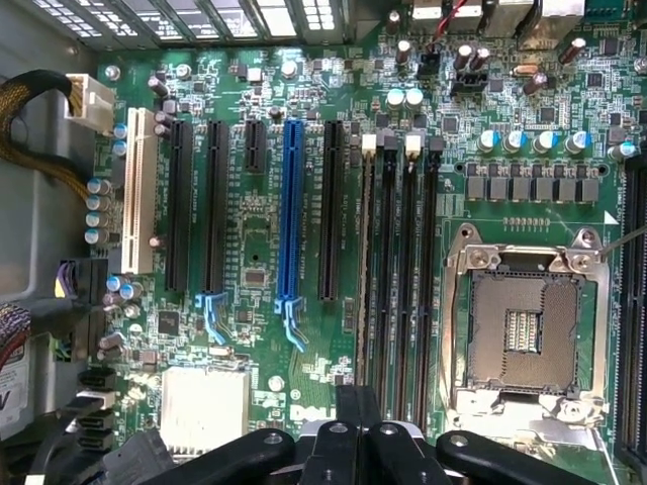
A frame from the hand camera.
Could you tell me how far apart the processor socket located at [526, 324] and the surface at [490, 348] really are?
approx. 2.1 cm
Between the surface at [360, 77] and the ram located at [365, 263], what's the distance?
approx. 9.6 cm
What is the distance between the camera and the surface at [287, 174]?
approx. 19.9 cm
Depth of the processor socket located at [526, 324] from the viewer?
approx. 19.4 cm
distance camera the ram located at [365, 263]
approx. 20.0 cm
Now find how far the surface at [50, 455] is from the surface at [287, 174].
approx. 17.2 cm
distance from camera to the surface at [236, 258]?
approx. 21.3 cm
